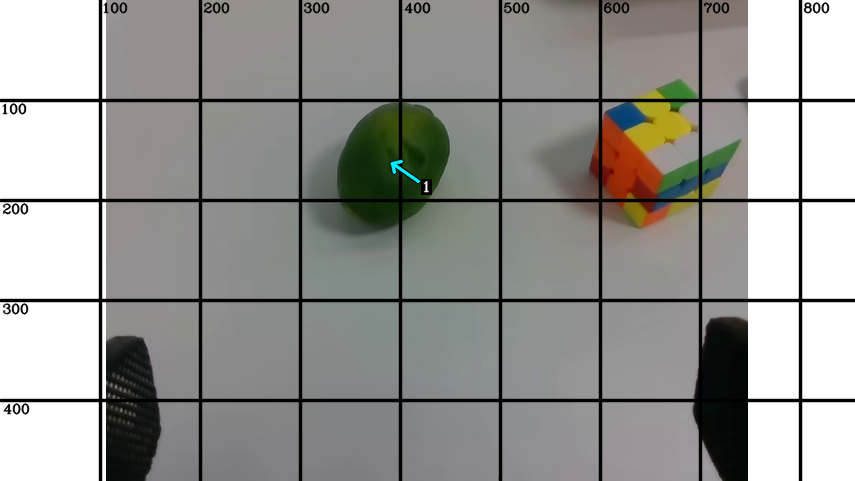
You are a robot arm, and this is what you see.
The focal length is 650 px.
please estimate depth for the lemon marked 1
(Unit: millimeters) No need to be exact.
313 mm
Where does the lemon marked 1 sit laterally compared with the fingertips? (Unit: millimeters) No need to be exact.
7 mm to the left
